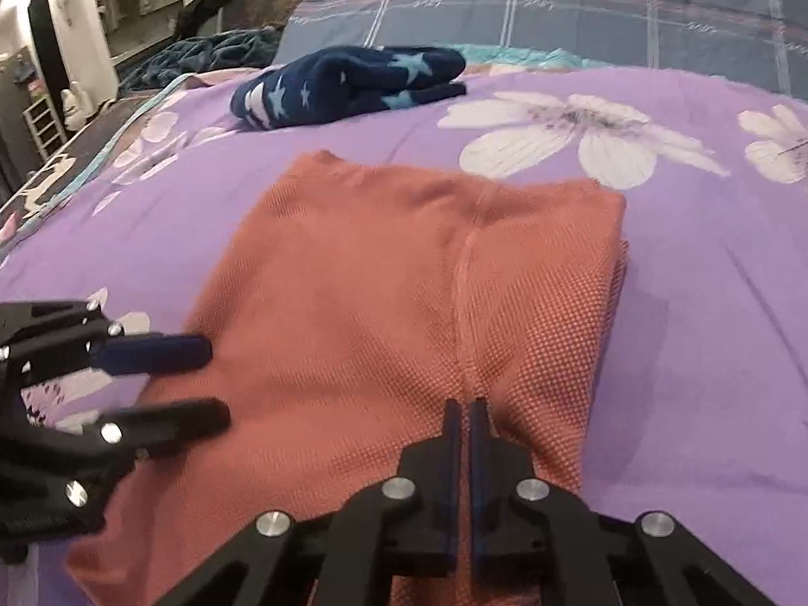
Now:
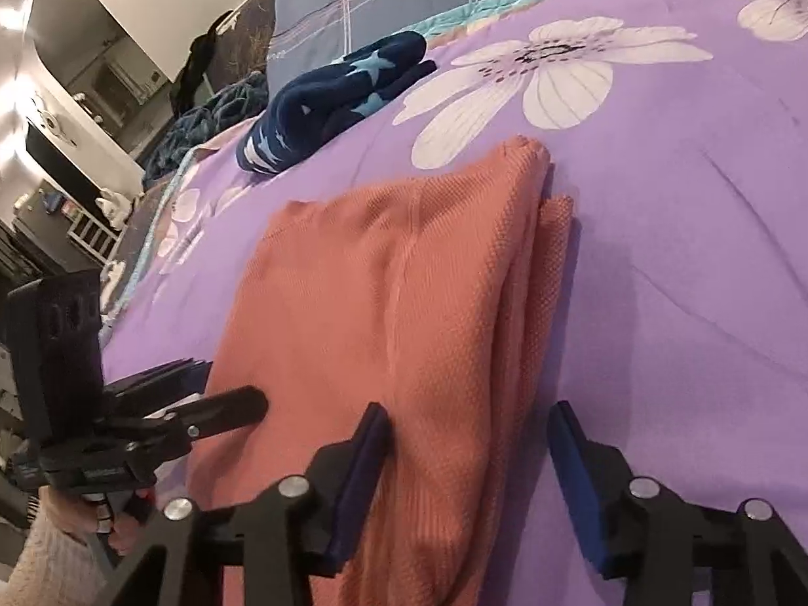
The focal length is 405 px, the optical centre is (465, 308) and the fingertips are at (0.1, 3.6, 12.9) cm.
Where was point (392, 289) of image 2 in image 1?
[456, 269]
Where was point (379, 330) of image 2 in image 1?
[441, 303]
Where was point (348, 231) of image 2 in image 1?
[399, 200]
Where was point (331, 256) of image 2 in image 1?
[374, 217]
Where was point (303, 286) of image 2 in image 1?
[334, 234]
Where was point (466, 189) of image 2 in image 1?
[545, 206]
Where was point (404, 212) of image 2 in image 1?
[469, 204]
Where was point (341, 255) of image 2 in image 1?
[388, 219]
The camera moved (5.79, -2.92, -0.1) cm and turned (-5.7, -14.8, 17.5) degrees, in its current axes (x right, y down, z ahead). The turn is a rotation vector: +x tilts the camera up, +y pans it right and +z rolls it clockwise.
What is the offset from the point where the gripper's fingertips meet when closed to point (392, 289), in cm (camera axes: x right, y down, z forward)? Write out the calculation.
Match in image 1: (456, 269)
Lens distortion: small
Corrected for the turn = (456, 269) rotated by (5.7, 14.8, -17.5) degrees = (543, 215)
Parallax in x = 543 - 392 = 151 px
Pixels from centre = 543 - 465 = 78 px
Depth = (focal length · move right - pixels from centre · move ahead) / parallax = (405 · 5.79 - 78 · (-0.1)) / 151 = (2344.95 - (-7.8)) / 151 = 2352.75 / 151 = 15.6 cm
Right of the camera = (x - centre x) · depth / focal length = (392 - 465) · 15.6 / 405 = -2.8 cm
Down from the camera = (y - centre y) · depth / focal length = (289 - 308) · 15.6 / 405 = -0.7 cm
From the fingertips = (right, down, depth) - fingertips = (-2.8, -0.7, 15.6) - (0.1, 3.6, 12.9) = (-2.9, -4.3, 2.7) cm
If I closed now, would that point be between the fingertips? no
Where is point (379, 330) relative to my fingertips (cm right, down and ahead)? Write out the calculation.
Match in image 1: (441, 303)
Lens distortion: small
Corrected for the turn = (441, 303) rotated by (5.7, 14.8, -17.5) degrees = (539, 254)
Parallax in x = 539 - 379 = 160 px
Pixels from centre = 539 - 465 = 74 px
Depth = (focal length · move right - pixels from centre · move ahead) / parallax = (405 · 5.79 - 74 · (-0.1)) / 160 = (2344.95 - (-7.4)) / 160 = 2352.35 / 160 = 14.7 cm
Right of the camera = (x - centre x) · depth / focal length = (379 - 465) · 14.7 / 405 = -3.1 cm
Down from the camera = (y - centre y) · depth / focal length = (330 - 308) · 14.7 / 405 = 0.8 cm
From the fingertips = (right, down, depth) - fingertips = (-3.1, 0.8, 14.7) - (0.1, 3.6, 12.9) = (-3.2, -2.8, 1.8) cm
If I closed now, would that point be between the fingertips? no
